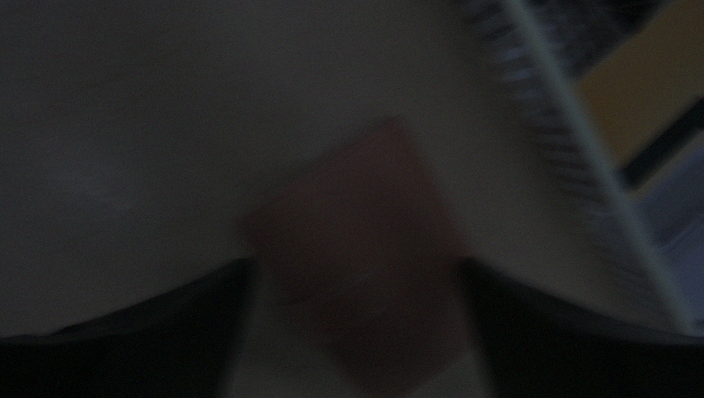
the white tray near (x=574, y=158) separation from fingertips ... 10.5 cm
